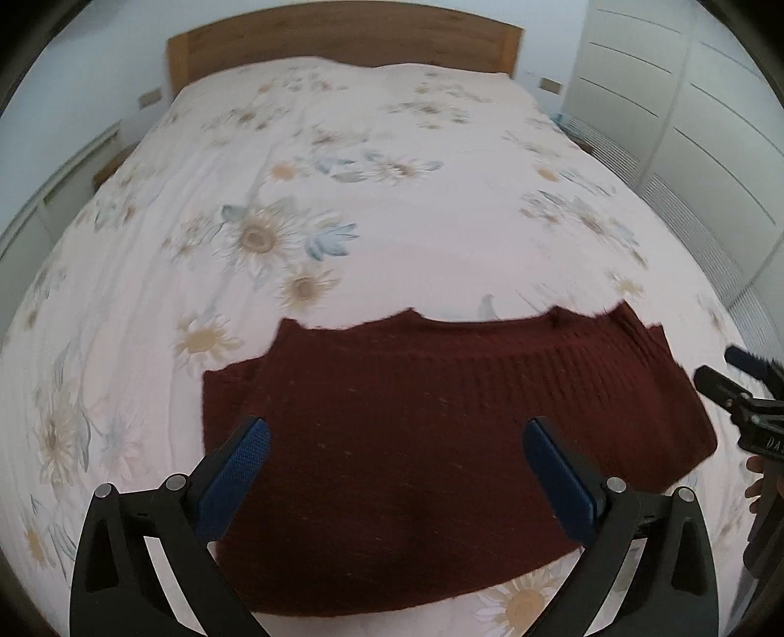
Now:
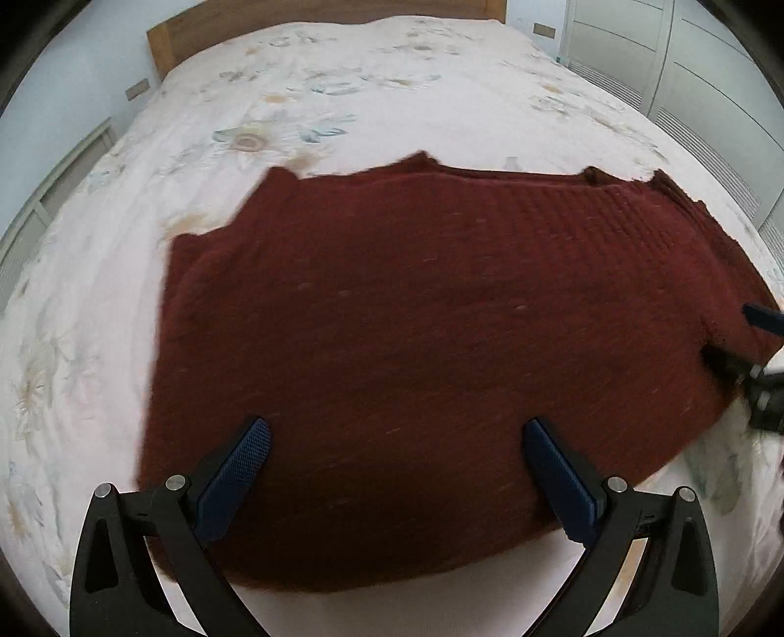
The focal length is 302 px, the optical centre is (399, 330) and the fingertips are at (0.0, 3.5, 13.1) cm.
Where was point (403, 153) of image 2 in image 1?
[394, 303]
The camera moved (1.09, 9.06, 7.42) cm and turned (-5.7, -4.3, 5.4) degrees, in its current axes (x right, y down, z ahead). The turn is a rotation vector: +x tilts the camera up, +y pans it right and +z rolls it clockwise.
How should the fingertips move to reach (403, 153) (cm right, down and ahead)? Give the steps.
Same point in image 1: (394, 303)
Lens distortion: too large to triangulate
Depth by eye: about 24.9 cm
Right of the camera: about 0.3 cm
Down from the camera: about -16.7 cm
Offset = (right, down, depth) - fingertips = (0.3, -16.7, 24.9) - (0.0, 3.5, 13.1) = (0.3, -20.2, 11.8) cm
Would the fingertips close on that exact spot? no
